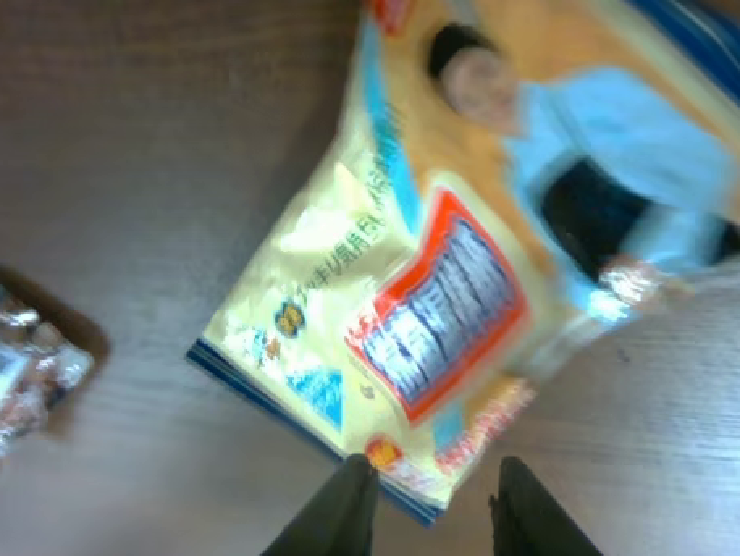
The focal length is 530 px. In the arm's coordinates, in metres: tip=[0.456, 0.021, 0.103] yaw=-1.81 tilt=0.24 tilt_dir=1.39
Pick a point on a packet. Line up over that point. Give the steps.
Packet: at (4, 366)
Where the gripper would land: (504, 259)
Gap right in the picture ~ -0.250 m
Gap up in the picture ~ -0.080 m
Picture right, in the arm's axes = (cos(yaw), sin(yaw)) = (cos(-1.81), sin(-1.81)) = (-0.237, -0.972)
Picture up, in the arm's axes = (-sin(yaw), cos(yaw)) = (0.972, -0.237)
Move = gap right * picture right + gap up * picture up = -0.250 * (-0.237, -0.972) + (-0.080) * (0.972, -0.237) = (-0.019, 0.262) m
New position = tip + move = (0.456, 0.021) + (-0.019, 0.262) = (0.437, 0.283) m
Distance to move = sqrt((-0.019)**2 + 0.262**2) = 0.263 m
Lined up already (within 0.02 m)? 0.263 >= 0.02, so no
